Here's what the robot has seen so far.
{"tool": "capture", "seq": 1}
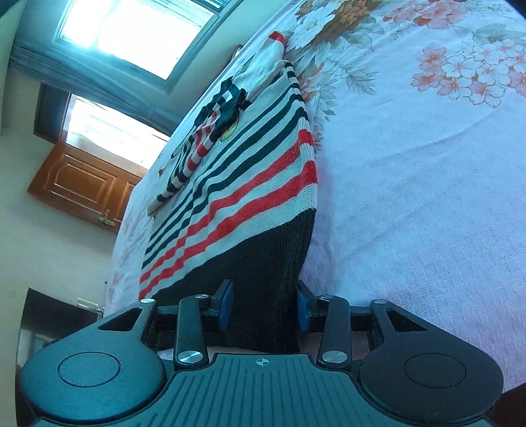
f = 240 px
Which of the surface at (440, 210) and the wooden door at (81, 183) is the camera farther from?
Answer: The wooden door at (81, 183)
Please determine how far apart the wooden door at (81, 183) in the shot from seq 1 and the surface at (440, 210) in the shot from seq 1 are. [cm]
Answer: 293.9 cm
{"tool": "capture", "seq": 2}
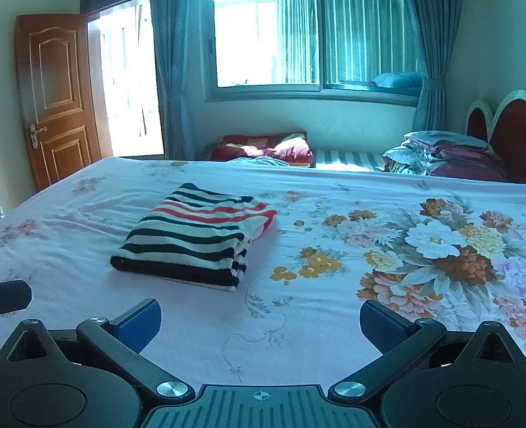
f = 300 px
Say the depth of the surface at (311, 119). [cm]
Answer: 215.7 cm
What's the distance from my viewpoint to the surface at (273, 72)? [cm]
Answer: 222.1 cm
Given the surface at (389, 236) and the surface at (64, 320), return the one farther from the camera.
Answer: The surface at (389, 236)
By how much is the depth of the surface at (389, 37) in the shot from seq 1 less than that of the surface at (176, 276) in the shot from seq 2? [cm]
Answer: 27.3 cm
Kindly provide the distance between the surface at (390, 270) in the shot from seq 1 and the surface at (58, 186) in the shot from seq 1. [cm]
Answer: 290.1 cm
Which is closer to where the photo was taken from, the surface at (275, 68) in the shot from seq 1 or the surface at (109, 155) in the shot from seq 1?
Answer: The surface at (275, 68) in the shot from seq 1
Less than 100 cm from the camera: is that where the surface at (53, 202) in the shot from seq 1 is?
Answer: No
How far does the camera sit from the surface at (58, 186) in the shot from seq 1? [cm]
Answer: 190.9 cm
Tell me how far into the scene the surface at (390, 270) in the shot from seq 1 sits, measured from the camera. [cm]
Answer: 12.0 cm
